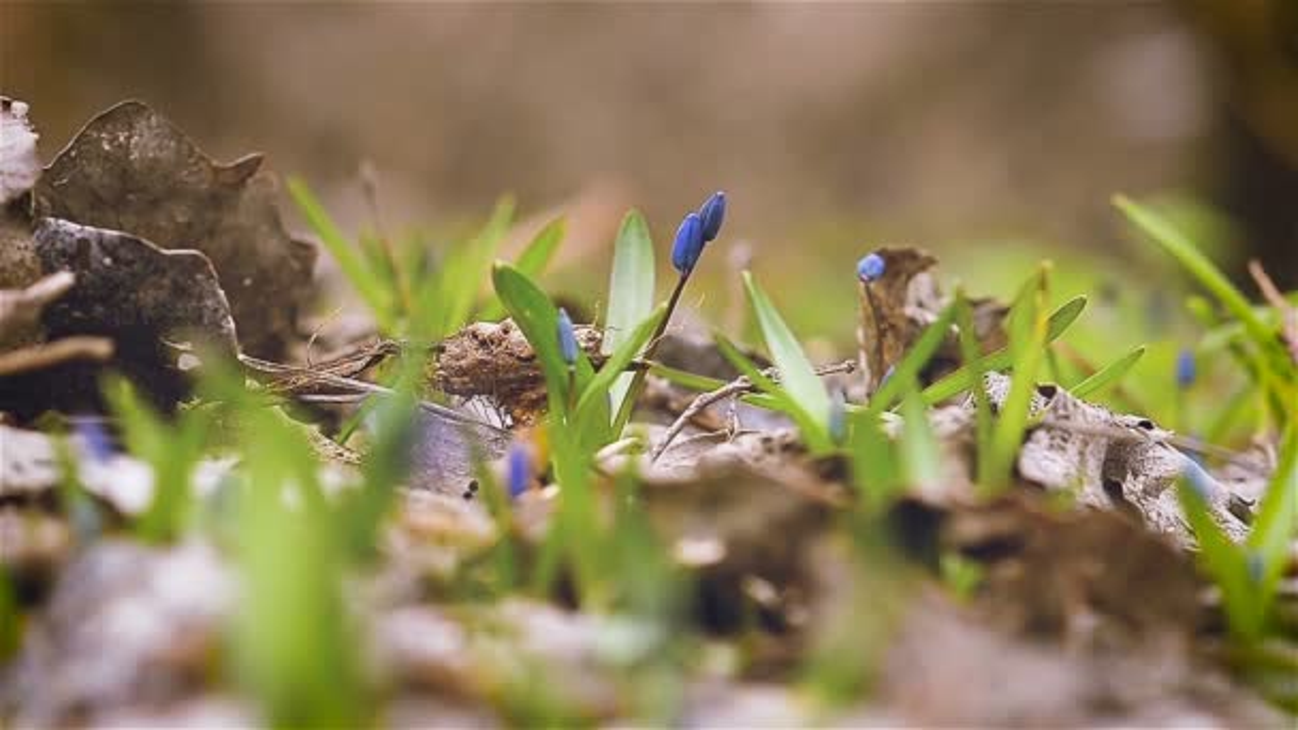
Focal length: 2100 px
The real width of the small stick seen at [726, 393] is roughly 0.2 cm.
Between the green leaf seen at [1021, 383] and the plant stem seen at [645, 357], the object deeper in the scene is the plant stem.
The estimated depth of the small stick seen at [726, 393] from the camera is 36.4 cm.
